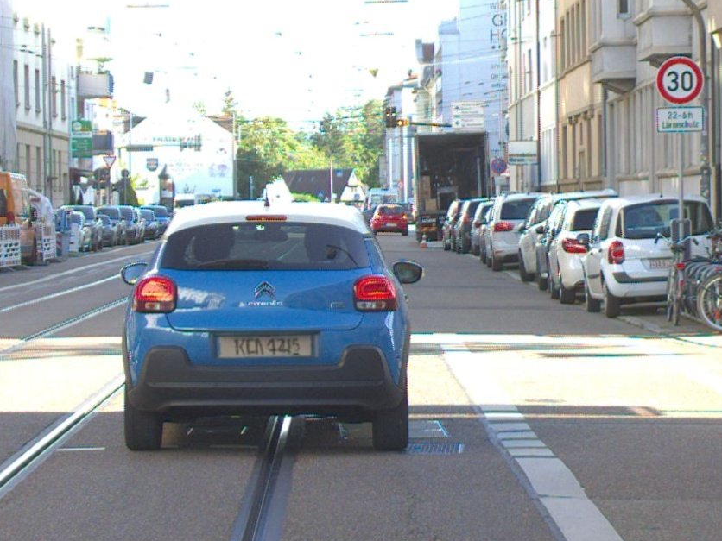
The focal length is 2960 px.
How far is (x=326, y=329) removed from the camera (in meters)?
16.6

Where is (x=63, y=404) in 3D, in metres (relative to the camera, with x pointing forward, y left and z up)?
(21.97, 2.21, -0.99)

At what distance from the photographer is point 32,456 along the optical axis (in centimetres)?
1786

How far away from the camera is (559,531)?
13.6 m

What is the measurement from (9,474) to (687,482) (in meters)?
3.77

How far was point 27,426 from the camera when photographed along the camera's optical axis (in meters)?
20.0

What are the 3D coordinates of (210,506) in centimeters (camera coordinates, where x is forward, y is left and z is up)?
(1469, 75, -116)

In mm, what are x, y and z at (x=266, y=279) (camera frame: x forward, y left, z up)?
(16707, 534, -48)

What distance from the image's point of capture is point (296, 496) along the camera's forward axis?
15.8 m

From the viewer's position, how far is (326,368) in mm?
16615

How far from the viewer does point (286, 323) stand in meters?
16.7

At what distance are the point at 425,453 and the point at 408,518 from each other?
2.87 m

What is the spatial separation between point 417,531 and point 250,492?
6.67 feet

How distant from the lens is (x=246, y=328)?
54.6 feet

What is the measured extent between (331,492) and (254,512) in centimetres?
111

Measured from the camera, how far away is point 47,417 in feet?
68.6
